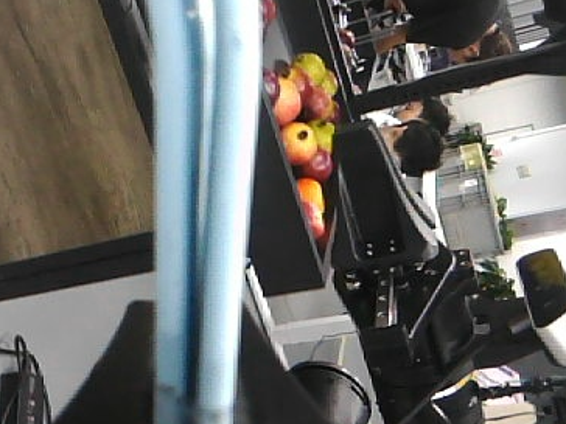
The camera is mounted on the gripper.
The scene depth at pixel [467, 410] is 17.8 in.
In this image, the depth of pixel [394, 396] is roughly 17.8 in.
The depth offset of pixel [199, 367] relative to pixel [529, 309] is -13.1 in.
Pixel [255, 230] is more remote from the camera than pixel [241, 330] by 44.3 in.
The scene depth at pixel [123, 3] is 44.6 in.
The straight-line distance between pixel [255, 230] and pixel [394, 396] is 31.4 in.
